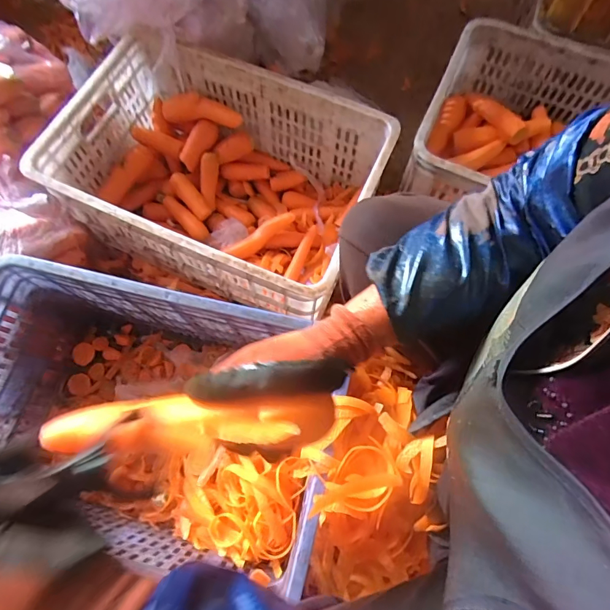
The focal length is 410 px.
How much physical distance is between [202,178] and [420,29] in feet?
3.038

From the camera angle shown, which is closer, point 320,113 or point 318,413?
point 318,413

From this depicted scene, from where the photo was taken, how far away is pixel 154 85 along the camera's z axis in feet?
2.807

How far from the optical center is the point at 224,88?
803 mm

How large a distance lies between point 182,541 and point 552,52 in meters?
1.091

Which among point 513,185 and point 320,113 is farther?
point 320,113

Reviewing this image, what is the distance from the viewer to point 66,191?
0.635m

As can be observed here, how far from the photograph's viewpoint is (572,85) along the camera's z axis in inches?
32.89

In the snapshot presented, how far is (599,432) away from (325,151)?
2.498 ft

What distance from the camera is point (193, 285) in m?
0.812

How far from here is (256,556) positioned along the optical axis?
0.575 m

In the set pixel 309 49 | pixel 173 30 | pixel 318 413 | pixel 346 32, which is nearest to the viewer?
pixel 318 413

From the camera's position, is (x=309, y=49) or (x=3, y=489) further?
(x=309, y=49)

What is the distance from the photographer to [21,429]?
0.709 meters

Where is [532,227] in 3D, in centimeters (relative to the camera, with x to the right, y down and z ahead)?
(17.0, -5.8, 30.6)

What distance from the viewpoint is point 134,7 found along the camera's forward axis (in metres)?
0.701

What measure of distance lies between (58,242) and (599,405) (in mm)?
776

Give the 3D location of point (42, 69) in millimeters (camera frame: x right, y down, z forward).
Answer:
(-461, -413, 719)

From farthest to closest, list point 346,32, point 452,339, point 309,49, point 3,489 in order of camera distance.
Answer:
point 346,32 → point 309,49 → point 452,339 → point 3,489

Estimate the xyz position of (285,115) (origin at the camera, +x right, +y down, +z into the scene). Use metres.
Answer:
(-0.038, -0.372, 0.804)

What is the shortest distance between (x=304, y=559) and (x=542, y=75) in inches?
38.46

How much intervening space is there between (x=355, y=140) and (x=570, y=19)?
459 mm

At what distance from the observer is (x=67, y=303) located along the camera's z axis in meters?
0.726
